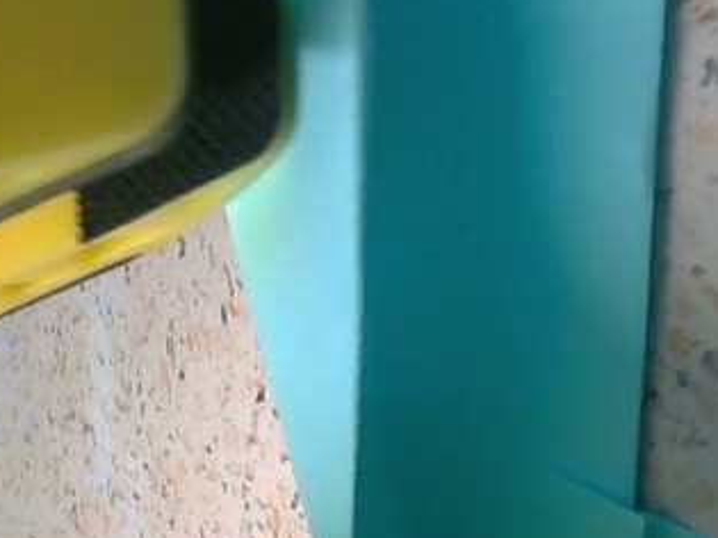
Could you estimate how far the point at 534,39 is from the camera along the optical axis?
0.08 meters

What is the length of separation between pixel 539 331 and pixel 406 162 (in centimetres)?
2.2

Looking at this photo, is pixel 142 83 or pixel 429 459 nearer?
pixel 142 83

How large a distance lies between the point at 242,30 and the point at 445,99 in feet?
0.08

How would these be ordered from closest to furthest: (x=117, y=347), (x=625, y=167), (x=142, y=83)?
1. (x=142, y=83)
2. (x=625, y=167)
3. (x=117, y=347)

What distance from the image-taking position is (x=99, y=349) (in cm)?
18.2

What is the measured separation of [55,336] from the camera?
0.20 meters

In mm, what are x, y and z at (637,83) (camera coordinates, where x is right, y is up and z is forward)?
(23, 15, 75)

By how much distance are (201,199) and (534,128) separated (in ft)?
0.10

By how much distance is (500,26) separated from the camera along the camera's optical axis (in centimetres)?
8.6

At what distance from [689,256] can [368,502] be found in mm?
43

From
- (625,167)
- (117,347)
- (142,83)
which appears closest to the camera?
(142,83)

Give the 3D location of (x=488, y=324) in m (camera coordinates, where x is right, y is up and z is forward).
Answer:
(0.013, -0.006, 0.088)

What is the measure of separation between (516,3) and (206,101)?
0.101ft

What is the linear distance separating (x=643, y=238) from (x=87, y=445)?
14.8 cm

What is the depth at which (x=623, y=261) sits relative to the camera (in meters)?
0.08

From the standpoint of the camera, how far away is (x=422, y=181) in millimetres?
92

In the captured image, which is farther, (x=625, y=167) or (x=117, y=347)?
(x=117, y=347)

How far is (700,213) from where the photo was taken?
0.07 metres

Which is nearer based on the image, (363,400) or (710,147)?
(710,147)

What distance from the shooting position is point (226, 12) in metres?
0.07

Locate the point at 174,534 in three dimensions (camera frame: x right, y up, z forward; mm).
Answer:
(-33, -48, 156)

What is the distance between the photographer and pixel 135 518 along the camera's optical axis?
0.558ft
